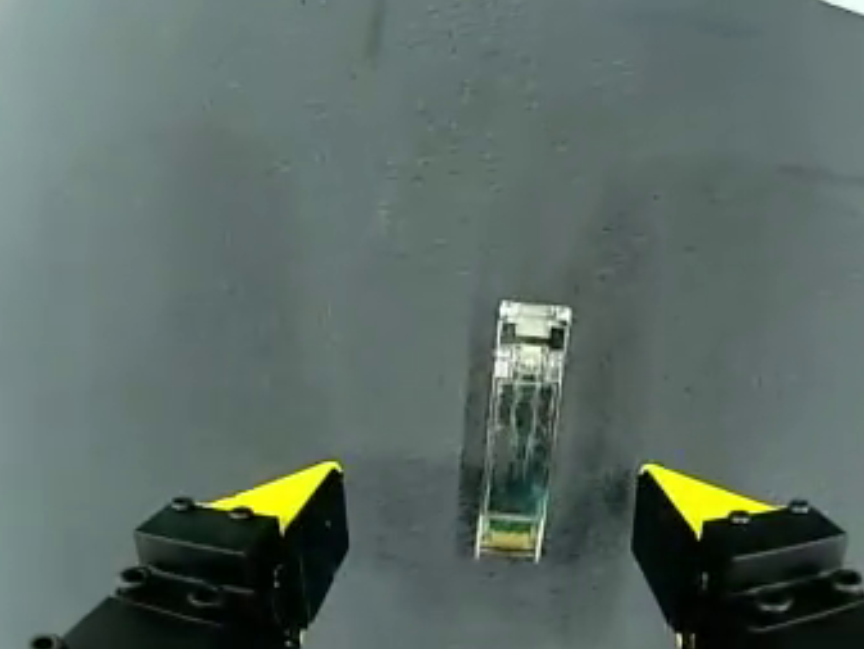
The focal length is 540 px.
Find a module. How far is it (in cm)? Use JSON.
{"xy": [526, 432], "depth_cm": 11.1}
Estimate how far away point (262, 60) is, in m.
0.119
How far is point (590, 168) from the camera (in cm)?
11.7
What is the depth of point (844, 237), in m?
0.115
